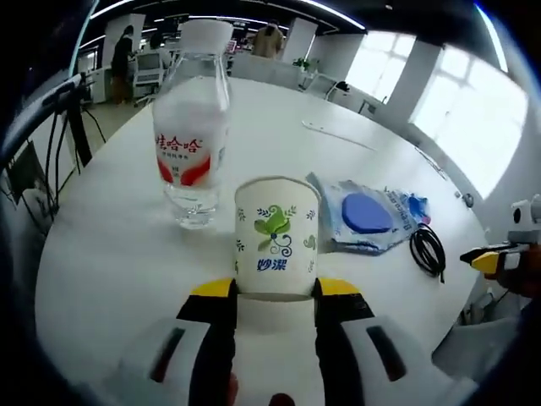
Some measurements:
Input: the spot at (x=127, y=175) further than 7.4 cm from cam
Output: yes
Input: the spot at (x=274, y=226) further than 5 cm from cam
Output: yes
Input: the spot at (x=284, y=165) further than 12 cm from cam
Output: yes
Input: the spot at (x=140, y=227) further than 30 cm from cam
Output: no
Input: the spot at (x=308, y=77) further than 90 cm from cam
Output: yes
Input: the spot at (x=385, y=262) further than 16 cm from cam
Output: yes
